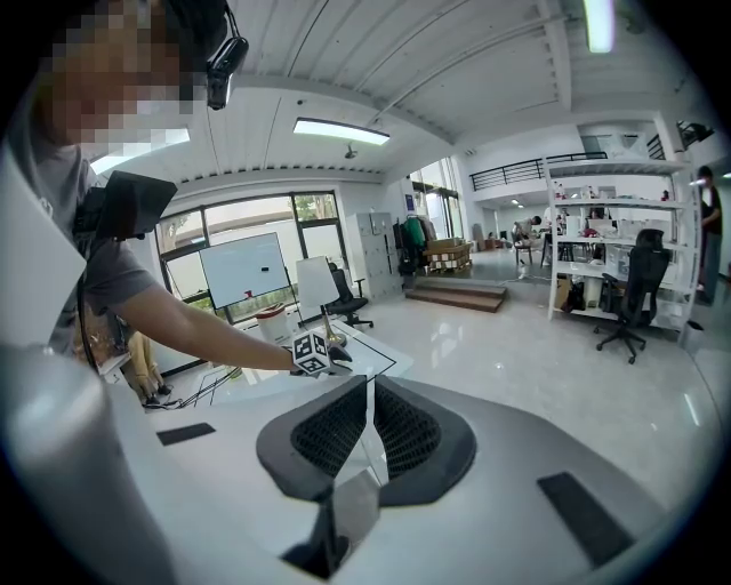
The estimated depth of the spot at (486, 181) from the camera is 492 cm.
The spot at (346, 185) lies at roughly 339 cm from the camera.
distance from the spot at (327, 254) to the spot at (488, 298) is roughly 317 cm
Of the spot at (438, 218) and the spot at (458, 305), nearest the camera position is the spot at (458, 305).
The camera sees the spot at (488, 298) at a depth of 244 cm.
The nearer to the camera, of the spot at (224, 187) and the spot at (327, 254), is the spot at (224, 187).
